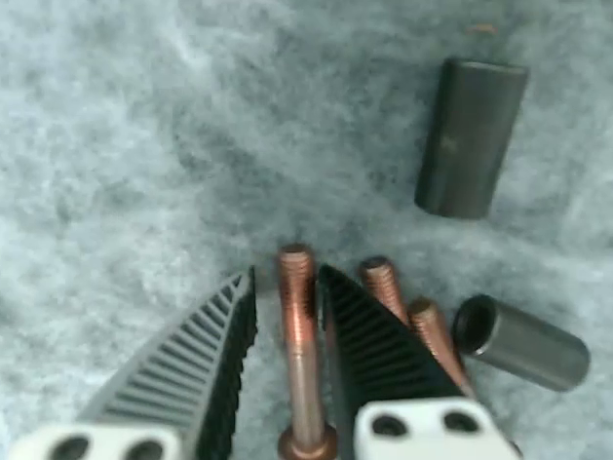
Q: Depth reading at the spot at pixel <326, 210>? Use a full sentence.
A: Looking through the camera, the spot at pixel <326, 210> is about 12.1 centimetres away.
Q: What depth would a depth sensor at the camera report for the spot at pixel <474, 189>? Use a full sentence.
A: From where the picture was taken, the spot at pixel <474, 189> is about 10.9 centimetres away.
Q: the depth at the spot at pixel <151, 78>? Use a full sentence.
A: The spot at pixel <151, 78> sits 10.5 centimetres from the camera.
Q: In terms of distance to the camera, which is greater: the spot at pixel <334, 341> or the outermost bolt at <297, 358>? Use a full sentence.
A: Between the spot at pixel <334, 341> and the outermost bolt at <297, 358>, the object deeper in the scene is the outermost bolt at <297, 358>.
Q: is the camera less than 4.2 centimetres away from the spot at pixel <443, 439>
(yes/no)
A: no
Q: Work out how far the outermost bolt at <297, 358> is from the spot at pixel <556, 46>. Use a full sentence.
A: The distance from the outermost bolt at <297, 358> to the spot at pixel <556, 46> is 10.4 centimetres.
